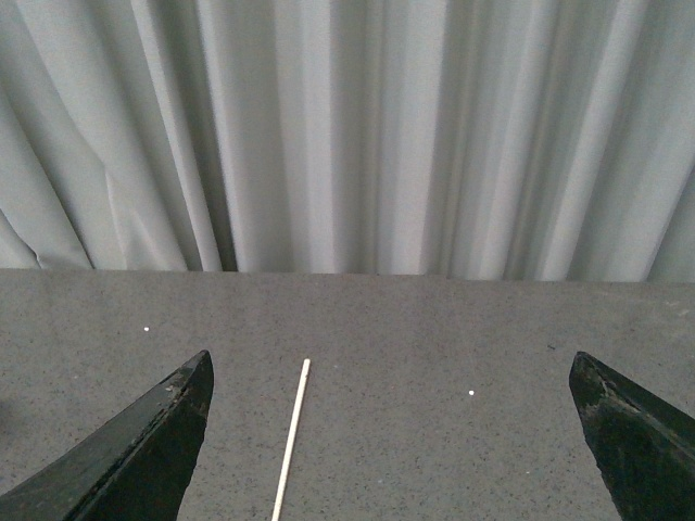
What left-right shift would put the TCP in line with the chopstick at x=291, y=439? It comes to 63 mm left.
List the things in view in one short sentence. A thin pale stick lies on a grey surface in front of a curtain, with two dark gripper fingers at the edges.
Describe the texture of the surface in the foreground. Finely speckled, with a few small white spots
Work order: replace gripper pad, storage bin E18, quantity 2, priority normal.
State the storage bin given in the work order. E18
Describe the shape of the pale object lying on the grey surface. Long, thin and straight
